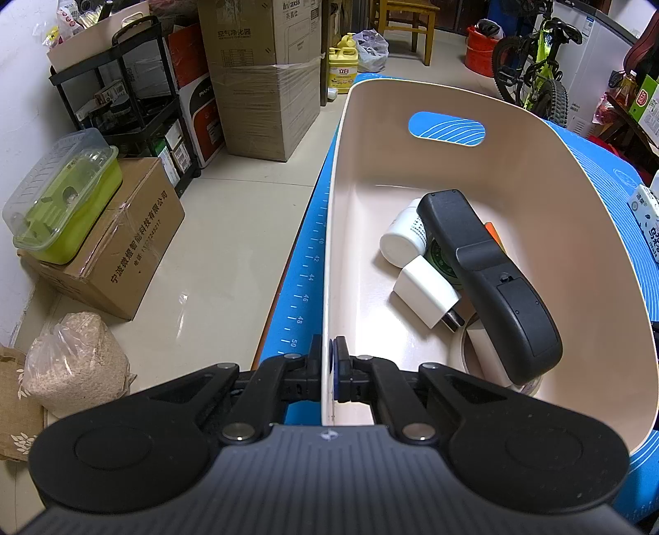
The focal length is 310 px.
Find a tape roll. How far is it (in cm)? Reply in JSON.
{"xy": [458, 350], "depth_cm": 21.1}
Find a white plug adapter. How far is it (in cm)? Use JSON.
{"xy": [424, 290], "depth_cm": 21.5}
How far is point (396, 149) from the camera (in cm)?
28.8
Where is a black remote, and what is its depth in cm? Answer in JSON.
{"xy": [490, 280], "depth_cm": 18.9}
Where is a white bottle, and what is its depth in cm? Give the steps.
Location: (402, 243)
Edges: (394, 219), (424, 253)
Apparent size = √((424 - 394)² + (253 - 219)²) = 45 px
Actual size ≈ 3.7 cm
Depth = focal length × actual size / apparent size = 310 × 3.7 / 45 = 25.5 cm
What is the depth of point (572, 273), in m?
0.199
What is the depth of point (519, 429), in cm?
5.2
